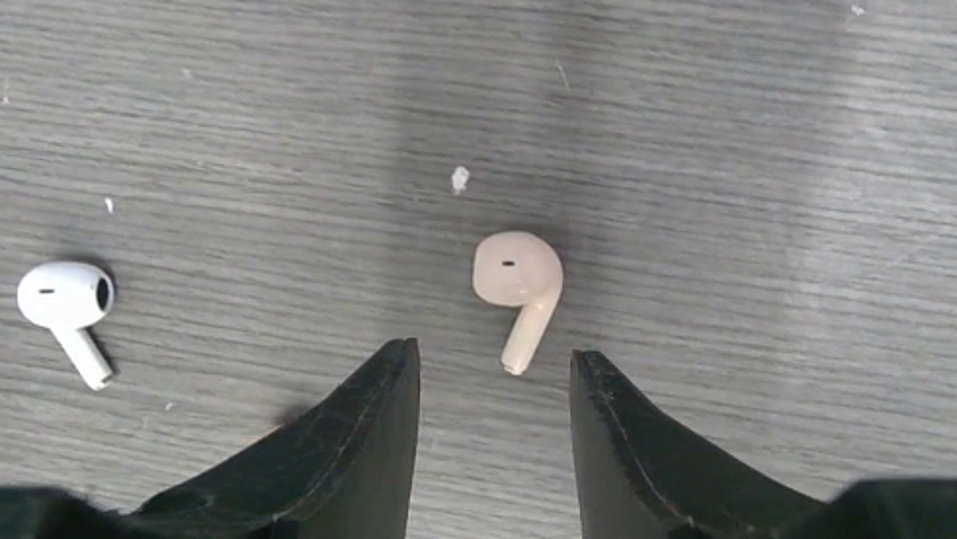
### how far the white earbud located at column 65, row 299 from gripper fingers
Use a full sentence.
The white earbud located at column 65, row 299 is located 9.5cm from the end effector's fingertips.

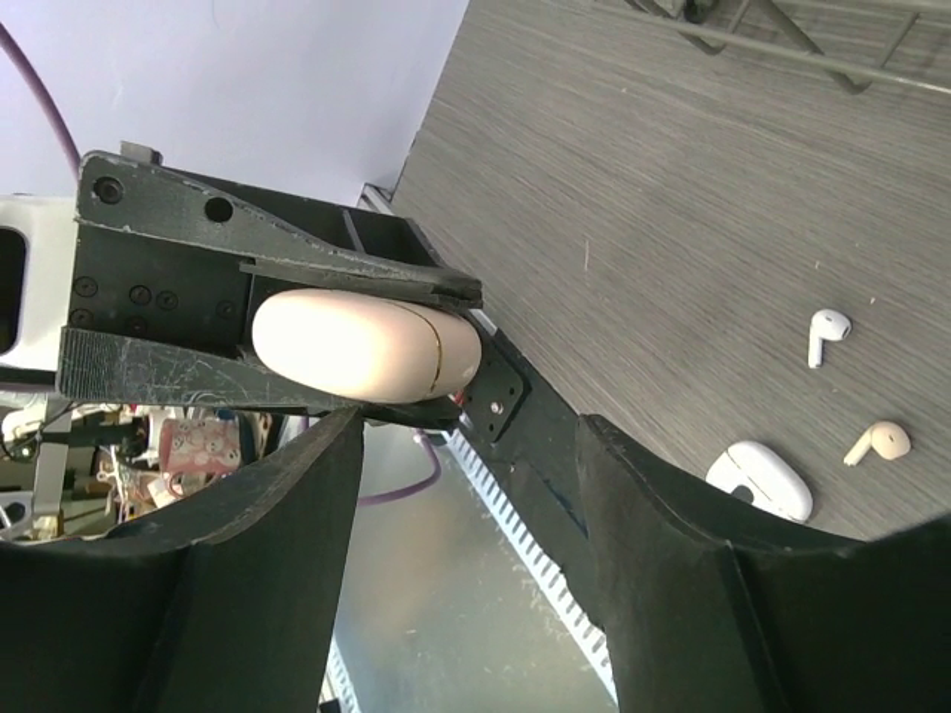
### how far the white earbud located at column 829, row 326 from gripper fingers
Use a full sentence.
The white earbud located at column 829, row 326 is located 23.8cm from the end effector's fingertips.

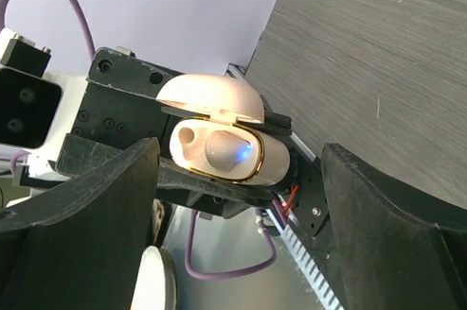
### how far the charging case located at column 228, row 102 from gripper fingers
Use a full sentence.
The charging case located at column 228, row 102 is located 2.6cm from the end effector's fingertips.

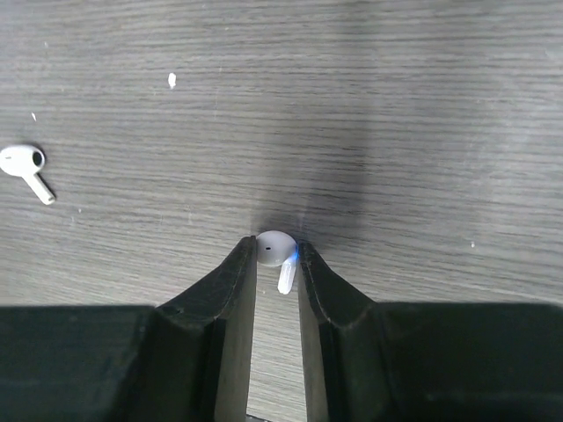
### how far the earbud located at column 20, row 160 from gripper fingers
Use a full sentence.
The earbud located at column 20, row 160 is located 12.9cm from the end effector's fingertips.

